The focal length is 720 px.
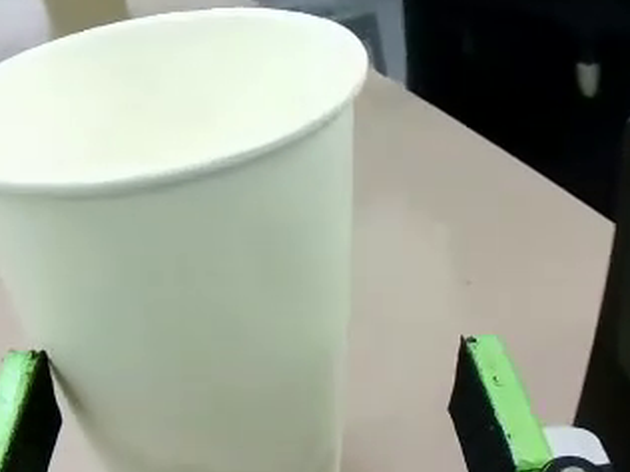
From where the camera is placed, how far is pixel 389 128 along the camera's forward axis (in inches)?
19.04

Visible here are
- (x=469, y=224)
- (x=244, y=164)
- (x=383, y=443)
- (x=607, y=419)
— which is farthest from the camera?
(x=469, y=224)

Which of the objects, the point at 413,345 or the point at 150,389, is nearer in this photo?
the point at 150,389

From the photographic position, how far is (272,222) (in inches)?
4.35

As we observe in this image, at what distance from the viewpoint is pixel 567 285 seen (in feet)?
1.085

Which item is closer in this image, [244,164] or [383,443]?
[244,164]

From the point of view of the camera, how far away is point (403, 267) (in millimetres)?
353

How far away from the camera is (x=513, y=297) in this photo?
0.326 m

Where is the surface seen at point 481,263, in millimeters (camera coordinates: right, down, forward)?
(82, 14, 351)

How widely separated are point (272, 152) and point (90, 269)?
33 millimetres

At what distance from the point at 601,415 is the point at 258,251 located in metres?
0.127

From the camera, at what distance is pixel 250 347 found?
0.411 ft

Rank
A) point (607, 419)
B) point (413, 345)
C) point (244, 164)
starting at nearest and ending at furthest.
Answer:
point (244, 164) < point (607, 419) < point (413, 345)

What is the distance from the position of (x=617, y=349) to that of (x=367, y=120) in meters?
0.342

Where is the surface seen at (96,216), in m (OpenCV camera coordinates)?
(-0.030, -0.003, 0.098)

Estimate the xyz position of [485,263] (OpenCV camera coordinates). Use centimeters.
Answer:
(8.3, 1.4, 34.9)

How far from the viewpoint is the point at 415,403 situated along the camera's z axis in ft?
0.912

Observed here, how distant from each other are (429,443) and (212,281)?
175 millimetres

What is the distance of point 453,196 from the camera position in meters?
0.406

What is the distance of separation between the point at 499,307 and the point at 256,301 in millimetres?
224

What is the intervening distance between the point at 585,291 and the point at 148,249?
0.882ft

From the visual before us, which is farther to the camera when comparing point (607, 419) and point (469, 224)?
point (469, 224)

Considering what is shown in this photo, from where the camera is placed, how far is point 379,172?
0.436m
